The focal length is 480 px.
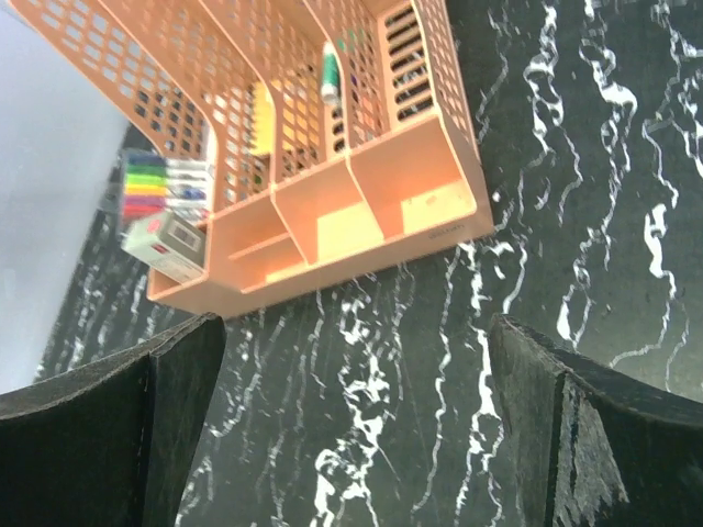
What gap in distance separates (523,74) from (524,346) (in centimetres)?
38.2

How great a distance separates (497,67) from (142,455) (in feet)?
1.468

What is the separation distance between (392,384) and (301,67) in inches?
14.70

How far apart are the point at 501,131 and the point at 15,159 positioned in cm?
75.1

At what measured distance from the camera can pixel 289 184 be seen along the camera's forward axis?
1.371ft

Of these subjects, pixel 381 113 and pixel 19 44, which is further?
pixel 19 44

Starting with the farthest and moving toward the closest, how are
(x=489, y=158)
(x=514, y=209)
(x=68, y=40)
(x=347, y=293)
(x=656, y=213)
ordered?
(x=68, y=40) > (x=347, y=293) > (x=489, y=158) > (x=514, y=209) > (x=656, y=213)

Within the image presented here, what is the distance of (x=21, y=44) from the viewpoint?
0.780 metres

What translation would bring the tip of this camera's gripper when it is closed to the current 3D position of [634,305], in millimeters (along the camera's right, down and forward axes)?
(190, 9, 159)

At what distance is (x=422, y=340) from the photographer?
0.390 meters

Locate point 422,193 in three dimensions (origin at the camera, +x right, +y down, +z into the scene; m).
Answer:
(0.065, -0.063, 0.431)

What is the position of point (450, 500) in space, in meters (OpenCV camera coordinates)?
(0.071, 0.170, 0.334)

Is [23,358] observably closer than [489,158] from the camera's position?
No

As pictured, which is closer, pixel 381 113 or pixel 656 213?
pixel 656 213

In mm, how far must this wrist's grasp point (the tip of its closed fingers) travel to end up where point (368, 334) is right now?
277

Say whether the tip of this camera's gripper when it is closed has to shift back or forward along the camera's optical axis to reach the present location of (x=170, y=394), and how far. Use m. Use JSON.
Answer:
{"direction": "back", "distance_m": 0.035}

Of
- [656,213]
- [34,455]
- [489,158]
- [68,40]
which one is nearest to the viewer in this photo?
[34,455]

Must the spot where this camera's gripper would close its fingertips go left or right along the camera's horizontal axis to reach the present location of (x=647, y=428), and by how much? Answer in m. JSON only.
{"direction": "right", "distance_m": 0.040}

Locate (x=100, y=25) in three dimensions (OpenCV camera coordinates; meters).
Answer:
(-0.272, -0.259, 0.531)

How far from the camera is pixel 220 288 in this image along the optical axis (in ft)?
1.506

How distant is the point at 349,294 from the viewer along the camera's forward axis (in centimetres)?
45.0

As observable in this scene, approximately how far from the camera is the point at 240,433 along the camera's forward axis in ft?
1.541

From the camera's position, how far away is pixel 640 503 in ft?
0.210

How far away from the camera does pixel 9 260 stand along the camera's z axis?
76.4 centimetres

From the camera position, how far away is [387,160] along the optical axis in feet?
1.281

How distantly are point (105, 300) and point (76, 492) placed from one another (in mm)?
692

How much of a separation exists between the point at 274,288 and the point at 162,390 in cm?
35.7
